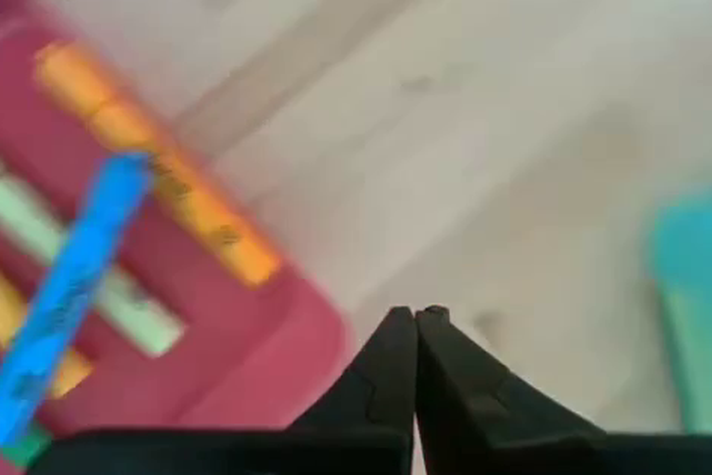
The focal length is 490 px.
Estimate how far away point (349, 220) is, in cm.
22.9
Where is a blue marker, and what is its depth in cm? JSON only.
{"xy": [118, 190], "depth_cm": 17.7}
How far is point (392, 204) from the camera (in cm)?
23.2
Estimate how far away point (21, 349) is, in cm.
17.6
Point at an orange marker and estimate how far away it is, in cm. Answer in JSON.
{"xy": [79, 85], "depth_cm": 18.2}
